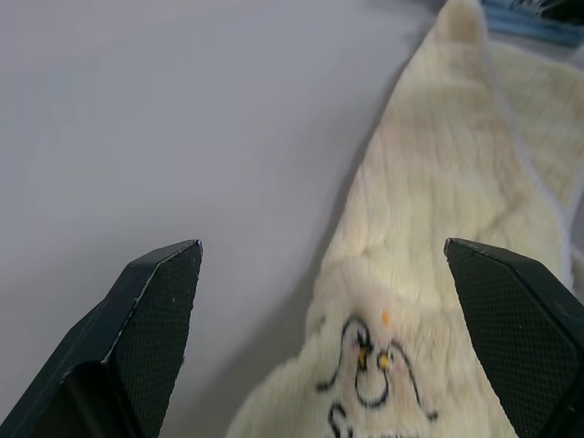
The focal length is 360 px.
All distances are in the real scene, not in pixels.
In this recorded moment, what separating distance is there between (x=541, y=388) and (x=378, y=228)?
12.2 cm

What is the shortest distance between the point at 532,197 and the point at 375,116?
0.377 feet

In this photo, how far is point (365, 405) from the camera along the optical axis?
12.5cm

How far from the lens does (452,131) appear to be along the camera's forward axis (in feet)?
0.809

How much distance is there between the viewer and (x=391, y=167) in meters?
0.214

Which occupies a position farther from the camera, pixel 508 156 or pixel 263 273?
pixel 508 156

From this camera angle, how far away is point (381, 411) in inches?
4.93

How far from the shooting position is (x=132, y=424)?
63 mm

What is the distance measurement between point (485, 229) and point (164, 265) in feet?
0.570

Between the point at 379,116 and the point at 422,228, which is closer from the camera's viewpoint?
the point at 422,228

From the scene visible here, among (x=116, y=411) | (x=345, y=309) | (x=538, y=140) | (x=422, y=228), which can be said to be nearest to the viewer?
(x=116, y=411)

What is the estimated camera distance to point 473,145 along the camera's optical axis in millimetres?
239

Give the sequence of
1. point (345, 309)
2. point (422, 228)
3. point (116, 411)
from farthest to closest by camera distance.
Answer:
point (422, 228)
point (345, 309)
point (116, 411)

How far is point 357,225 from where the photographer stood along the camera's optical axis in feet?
0.600

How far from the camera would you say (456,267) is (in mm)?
101

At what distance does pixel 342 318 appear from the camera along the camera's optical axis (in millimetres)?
142

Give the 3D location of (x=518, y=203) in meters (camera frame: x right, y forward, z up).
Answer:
(0.132, 0.208, 0.010)

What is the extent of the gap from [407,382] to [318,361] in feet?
0.111

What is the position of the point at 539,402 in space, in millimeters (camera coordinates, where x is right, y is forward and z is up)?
(45, 65, -33)

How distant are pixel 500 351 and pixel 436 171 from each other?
15.8 centimetres

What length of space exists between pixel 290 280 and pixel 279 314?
0.018 m

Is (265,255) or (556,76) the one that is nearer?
(265,255)

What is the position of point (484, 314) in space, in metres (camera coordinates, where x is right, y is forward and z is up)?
(0.045, 0.085, -0.022)
